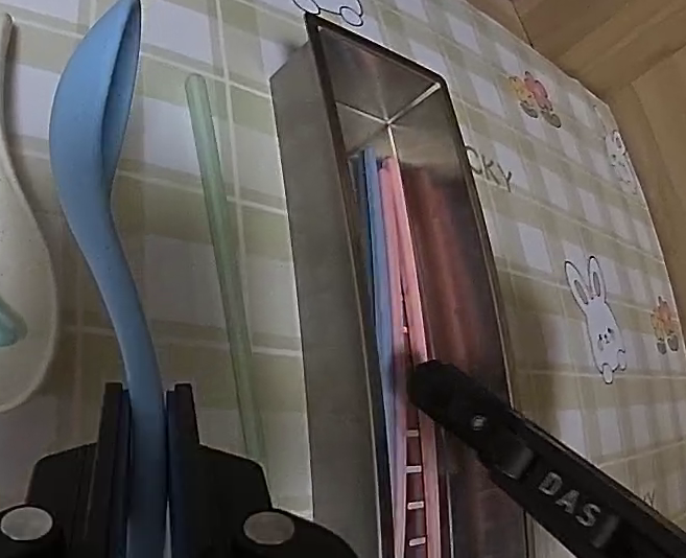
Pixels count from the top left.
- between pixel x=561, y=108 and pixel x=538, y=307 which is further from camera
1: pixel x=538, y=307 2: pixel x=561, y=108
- 2
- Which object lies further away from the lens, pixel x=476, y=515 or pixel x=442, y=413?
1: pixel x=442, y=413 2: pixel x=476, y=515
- 2
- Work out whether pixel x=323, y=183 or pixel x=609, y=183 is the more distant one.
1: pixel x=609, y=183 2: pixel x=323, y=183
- 1
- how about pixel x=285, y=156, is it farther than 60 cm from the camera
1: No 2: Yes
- 1
